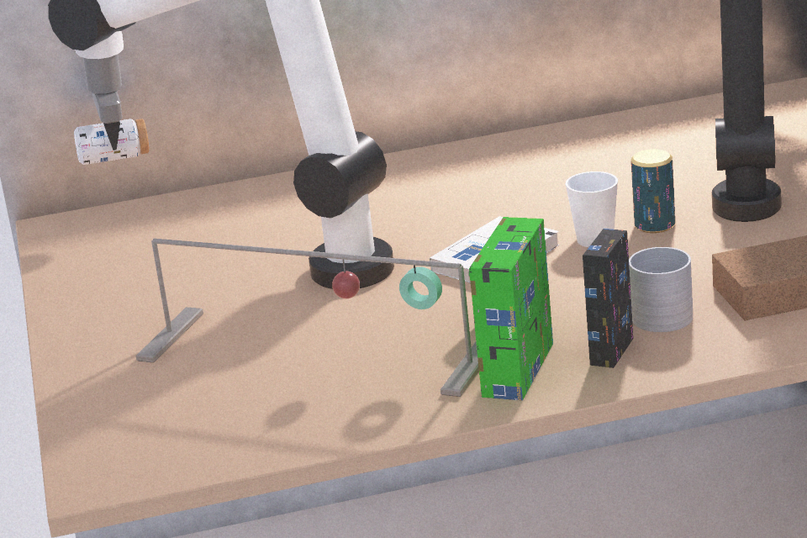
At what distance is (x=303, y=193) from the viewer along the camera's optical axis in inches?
117.24

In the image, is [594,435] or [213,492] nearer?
[213,492]

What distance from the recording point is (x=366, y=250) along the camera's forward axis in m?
3.024

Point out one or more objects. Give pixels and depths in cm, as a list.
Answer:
- can (653, 191): 304.7 cm
- box (511, 308): 258.2 cm

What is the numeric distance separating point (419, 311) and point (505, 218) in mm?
279

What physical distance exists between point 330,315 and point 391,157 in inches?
24.40

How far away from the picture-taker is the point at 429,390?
8.844 ft

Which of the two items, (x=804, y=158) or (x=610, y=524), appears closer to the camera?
(x=804, y=158)

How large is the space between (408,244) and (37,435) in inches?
53.16

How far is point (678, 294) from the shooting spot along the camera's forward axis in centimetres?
275.9

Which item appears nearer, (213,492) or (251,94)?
(213,492)

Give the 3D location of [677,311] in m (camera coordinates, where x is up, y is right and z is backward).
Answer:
(-0.061, 0.397, -2.770)

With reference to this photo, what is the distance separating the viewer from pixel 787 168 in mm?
3261

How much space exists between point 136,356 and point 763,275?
0.933 meters

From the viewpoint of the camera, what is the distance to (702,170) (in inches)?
129.57

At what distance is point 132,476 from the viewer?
8.426ft

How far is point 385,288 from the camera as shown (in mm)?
3002

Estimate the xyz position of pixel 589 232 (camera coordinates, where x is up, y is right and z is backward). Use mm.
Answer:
(58, 296, -3045)
